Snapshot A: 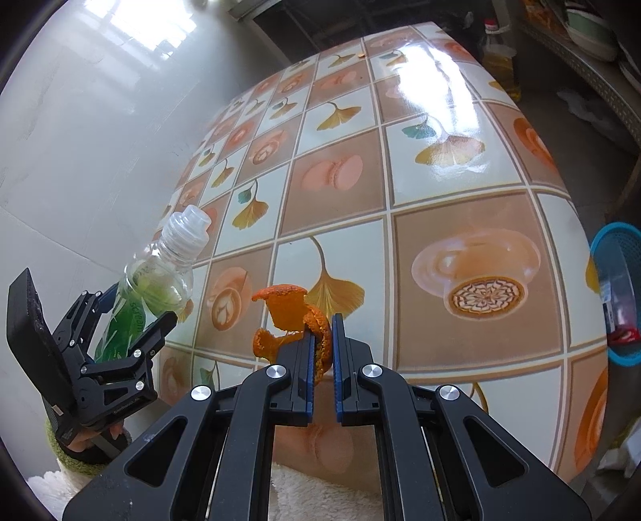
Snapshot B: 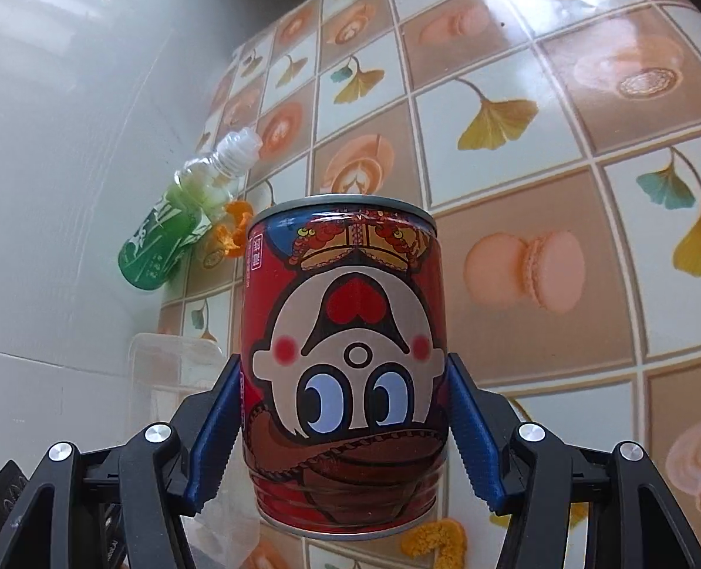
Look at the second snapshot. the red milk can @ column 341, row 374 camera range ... 8.5 centimeters
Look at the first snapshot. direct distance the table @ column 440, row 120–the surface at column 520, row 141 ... 6.7 centimeters
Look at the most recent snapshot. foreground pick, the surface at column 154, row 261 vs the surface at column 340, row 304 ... The surface at column 340, row 304
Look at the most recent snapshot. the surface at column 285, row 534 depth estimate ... 19.4 centimeters
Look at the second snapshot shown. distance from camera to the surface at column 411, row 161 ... 20.4 centimeters
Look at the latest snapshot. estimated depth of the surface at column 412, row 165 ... 20.3 centimeters
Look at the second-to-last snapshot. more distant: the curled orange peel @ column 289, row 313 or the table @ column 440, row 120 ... The table
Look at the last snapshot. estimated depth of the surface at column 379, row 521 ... 8.2 centimeters
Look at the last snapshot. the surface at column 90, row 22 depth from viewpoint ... 35.3 centimeters
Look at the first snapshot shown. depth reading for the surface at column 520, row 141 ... 11.9 centimeters
